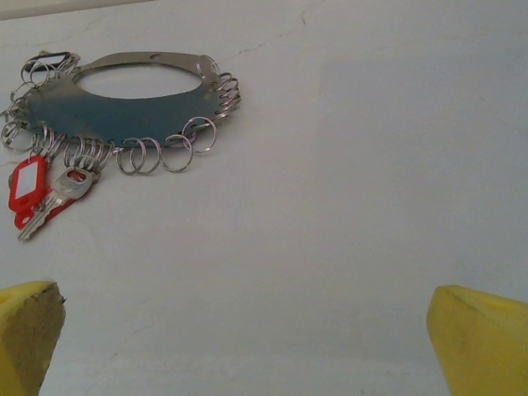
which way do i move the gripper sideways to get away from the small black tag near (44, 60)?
Right.
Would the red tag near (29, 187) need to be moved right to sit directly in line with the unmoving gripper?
Yes.
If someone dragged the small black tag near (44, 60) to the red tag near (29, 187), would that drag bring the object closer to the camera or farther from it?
Closer.
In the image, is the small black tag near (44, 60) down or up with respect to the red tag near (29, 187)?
Up.
